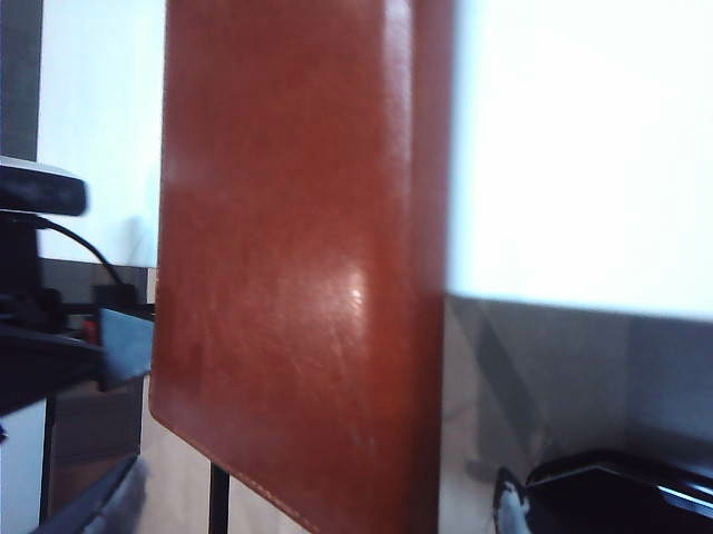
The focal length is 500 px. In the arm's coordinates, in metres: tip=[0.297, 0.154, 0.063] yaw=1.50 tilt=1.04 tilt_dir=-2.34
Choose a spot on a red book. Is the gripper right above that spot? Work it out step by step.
Red book: at (291, 256)
Spot straight below the gripper: (410, 440)
Error right in the picture ≈ -0.040 m
Error up in the picture ≈ 0.040 m
Picture right, in the arm's axes = (cos(yaw), sin(yaw)) = (cos(1.50), sin(1.50)) = (0.071, 0.997)
Picture up, in the arm's axes = (-sin(yaw), cos(yaw)) = (-0.997, 0.071)
Move = error right · picture right + error up · picture up = -0.040 · (0.071, 0.997) + 0.040 · (-0.997, 0.071) = (-0.043, -0.037) m
Goal = tip + move = (0.297, 0.154) + (-0.043, -0.037) = (0.254, 0.117) m
Distance to move = √((-0.043)² + (-0.037)²) = 0.057 m
Lined up (within 0.02 m)? 0.057 ≥ 0.02, so no
